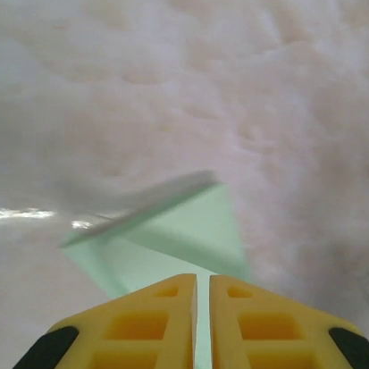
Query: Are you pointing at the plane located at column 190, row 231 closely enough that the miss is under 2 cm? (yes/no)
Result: No
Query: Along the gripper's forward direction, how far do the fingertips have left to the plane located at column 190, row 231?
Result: 7.6 cm
